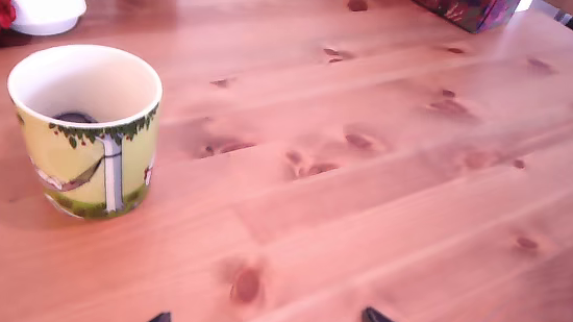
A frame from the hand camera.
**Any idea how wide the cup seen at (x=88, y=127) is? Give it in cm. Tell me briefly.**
The real-world width of the cup seen at (x=88, y=127) is close to 7.3 centimeters.

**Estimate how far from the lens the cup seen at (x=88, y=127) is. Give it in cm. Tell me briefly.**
The cup seen at (x=88, y=127) appears at a camera distance of 24.5 centimeters.

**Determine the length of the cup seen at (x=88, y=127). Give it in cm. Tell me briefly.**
The estimated length of the cup seen at (x=88, y=127) is 10.8 centimeters.

